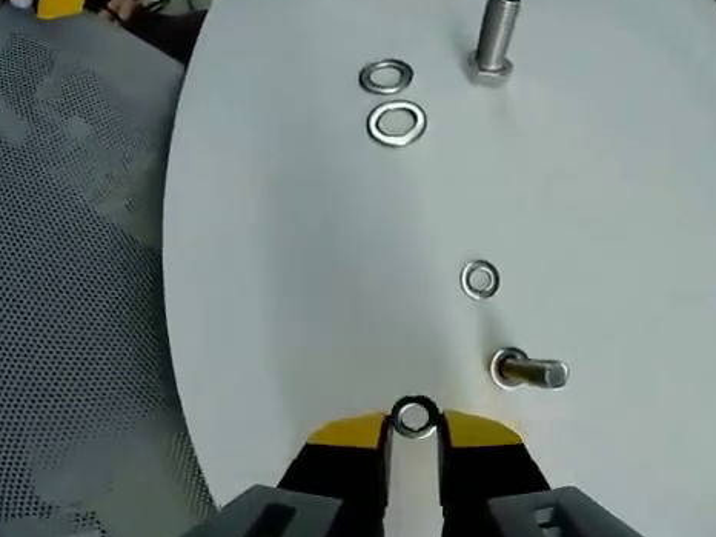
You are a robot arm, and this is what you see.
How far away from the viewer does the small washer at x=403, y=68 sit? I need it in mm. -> Maybe 195 mm.
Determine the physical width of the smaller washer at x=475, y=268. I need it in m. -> That'd be about 0.021 m.
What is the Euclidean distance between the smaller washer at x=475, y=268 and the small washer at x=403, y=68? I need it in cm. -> I'd say 14.8 cm.
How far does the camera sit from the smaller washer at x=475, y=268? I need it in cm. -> Depth: 16.2 cm.
